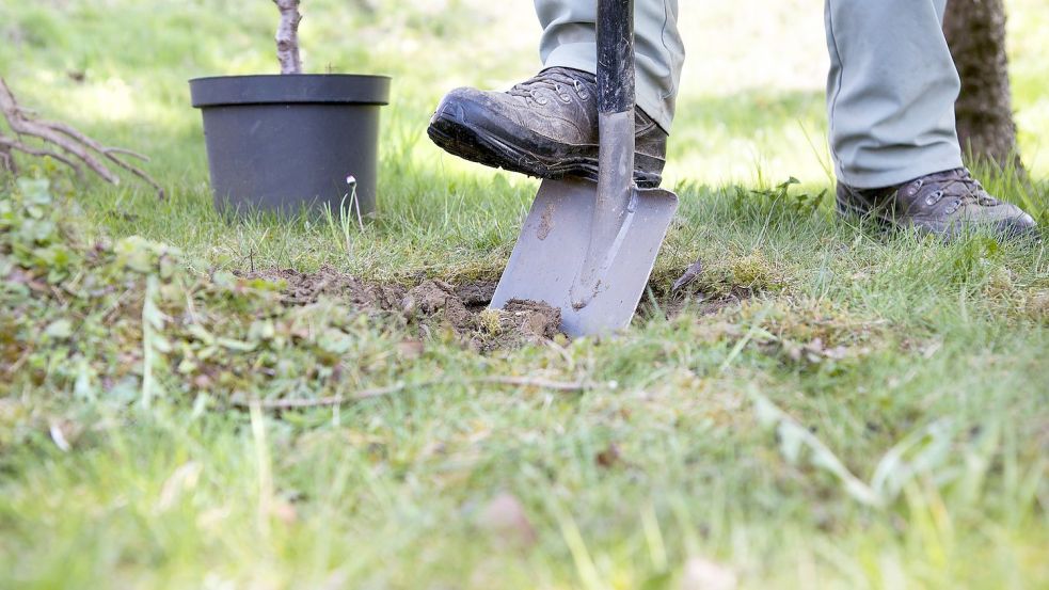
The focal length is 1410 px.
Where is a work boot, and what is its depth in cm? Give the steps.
Position in the image: (540, 129)
Edge pixels: (433, 116), (666, 142)
Span in the image = √((666 − 433)² + (142 − 116)²) = 234 px
Real span ≈ 27.6 cm
Depth = focal length × real span ÷ span in the image = 1410 × 27.6 ÷ 234 = 166.3 cm
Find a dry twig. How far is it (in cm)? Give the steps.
Position in the image: (409, 386)
Edge pixels: (236, 405), (585, 383)
Span in the image = √((585 − 236)² + (405 − 383)²) = 350 px
Real span ≈ 32.8 cm
Depth = focal length × real span ÷ span in the image = 1410 × 32.8 ÷ 350 = 132.1 cm
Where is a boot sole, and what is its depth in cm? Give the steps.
Position in the image: (519, 156)
Edge pixels: (427, 130), (657, 186)
Span in the image = √((657 − 427)² + (186 − 130)²) = 237 px
Real span ≈ 27.7 cm
Depth = focal length × real span ÷ span in the image = 1410 × 27.7 ÷ 237 = 164.8 cm
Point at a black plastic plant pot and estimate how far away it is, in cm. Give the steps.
Position in the image: (292, 140)
Edge pixels: (205, 136), (378, 144)
Span in the image = √((378 − 205)² + (144 − 136)²) = 173 px
Real span ≈ 24.9 cm
Depth = focal length × real span ÷ span in the image = 1410 × 24.9 ÷ 173 = 202.9 cm
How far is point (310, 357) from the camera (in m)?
1.345
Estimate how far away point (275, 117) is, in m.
2.008
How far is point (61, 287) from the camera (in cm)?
133.8
